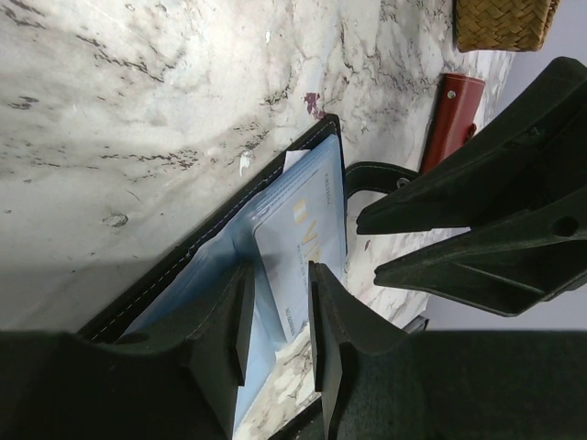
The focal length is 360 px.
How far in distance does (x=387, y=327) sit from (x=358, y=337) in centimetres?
1.1

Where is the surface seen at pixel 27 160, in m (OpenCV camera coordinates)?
(-0.059, -0.014, 0.078)

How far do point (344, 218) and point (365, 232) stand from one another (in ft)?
0.05

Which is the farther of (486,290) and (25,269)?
(486,290)

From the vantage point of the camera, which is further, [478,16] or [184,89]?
[478,16]

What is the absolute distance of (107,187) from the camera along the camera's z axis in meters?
0.10

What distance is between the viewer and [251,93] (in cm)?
12.7

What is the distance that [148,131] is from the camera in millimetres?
99

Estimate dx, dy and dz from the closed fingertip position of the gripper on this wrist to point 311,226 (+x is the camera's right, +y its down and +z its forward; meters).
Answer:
(0.014, -0.018, 0.020)

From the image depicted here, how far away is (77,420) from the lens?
0.04m

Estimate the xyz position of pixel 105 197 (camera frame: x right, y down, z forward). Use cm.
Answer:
(-5.1, -0.7, 9.5)

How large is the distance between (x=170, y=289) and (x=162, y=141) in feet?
0.16

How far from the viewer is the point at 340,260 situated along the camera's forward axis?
0.21 metres

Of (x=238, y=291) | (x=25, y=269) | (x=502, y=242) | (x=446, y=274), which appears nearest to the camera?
(x=25, y=269)

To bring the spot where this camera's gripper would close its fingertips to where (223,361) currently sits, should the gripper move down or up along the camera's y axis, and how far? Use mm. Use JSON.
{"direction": "down", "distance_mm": 21}

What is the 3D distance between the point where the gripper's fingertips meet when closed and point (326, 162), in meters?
0.05

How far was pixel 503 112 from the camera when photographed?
177mm

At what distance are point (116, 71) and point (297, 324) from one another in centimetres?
14.2

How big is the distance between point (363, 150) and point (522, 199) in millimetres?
91

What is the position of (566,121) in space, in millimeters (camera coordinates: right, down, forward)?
(126, -48, 165)

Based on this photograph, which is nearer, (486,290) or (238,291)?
(238,291)

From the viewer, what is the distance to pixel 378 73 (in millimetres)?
205

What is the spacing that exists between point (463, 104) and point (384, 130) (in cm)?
12.1

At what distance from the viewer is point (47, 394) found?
3.7 centimetres

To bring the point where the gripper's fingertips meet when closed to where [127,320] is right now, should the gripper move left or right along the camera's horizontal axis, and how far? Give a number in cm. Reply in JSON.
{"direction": "left", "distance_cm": 4.6}

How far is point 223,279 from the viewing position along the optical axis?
0.392ft

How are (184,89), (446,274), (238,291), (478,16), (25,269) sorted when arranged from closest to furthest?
(25,269), (184,89), (238,291), (446,274), (478,16)
